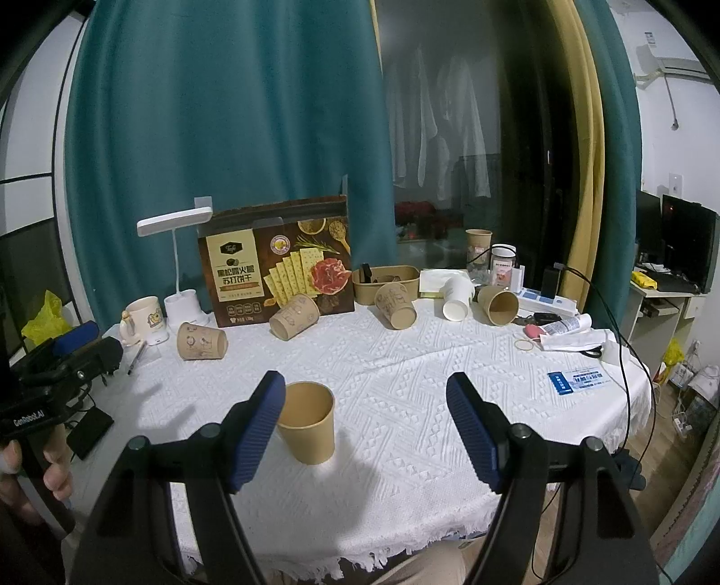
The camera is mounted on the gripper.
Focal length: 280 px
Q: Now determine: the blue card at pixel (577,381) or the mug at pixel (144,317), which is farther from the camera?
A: the mug
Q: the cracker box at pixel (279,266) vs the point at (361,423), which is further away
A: the cracker box at pixel (279,266)
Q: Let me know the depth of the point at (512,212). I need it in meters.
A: ~1.129 m
